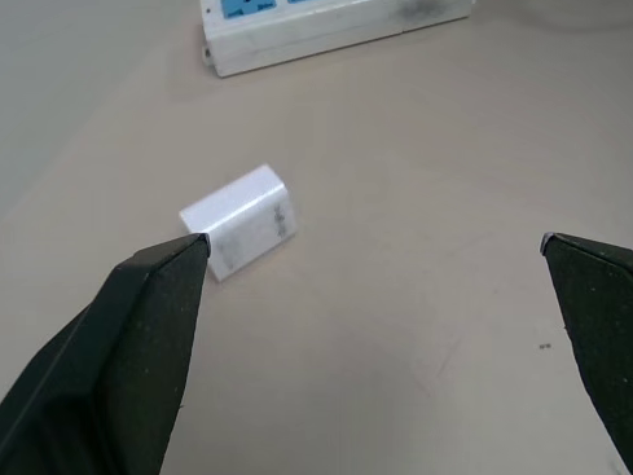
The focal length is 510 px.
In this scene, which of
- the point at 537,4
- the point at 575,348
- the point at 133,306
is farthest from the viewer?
the point at 537,4

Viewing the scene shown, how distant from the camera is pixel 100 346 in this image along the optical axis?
0.064 meters

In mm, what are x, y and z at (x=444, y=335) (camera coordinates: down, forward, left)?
(38, 199, -50)

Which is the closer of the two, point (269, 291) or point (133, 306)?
point (133, 306)

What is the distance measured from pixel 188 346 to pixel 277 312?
0.406 feet

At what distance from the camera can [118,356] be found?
0.064 metres

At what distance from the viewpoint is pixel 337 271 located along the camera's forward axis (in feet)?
0.726

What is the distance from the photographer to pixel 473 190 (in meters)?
0.237

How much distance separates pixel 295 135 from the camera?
273mm

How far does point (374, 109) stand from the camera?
277mm

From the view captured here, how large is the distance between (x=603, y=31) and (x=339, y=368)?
0.253m

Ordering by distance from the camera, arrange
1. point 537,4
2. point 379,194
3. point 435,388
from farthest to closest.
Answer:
point 537,4 > point 379,194 > point 435,388

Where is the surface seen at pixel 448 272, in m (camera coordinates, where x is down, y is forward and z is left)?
(0.015, 0.214, -0.055)

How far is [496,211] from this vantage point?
0.751ft

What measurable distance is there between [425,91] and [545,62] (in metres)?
0.072

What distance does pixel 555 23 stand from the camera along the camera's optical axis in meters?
0.300

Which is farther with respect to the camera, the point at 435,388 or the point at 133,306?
the point at 435,388

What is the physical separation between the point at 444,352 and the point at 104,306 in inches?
5.94

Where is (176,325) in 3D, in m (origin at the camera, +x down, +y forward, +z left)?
(0.014, 0.084, 0.023)

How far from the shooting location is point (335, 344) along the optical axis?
0.662 ft

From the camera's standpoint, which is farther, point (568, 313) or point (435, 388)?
point (435, 388)

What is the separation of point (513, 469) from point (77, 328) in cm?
14.9

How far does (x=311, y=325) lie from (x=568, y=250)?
0.130m
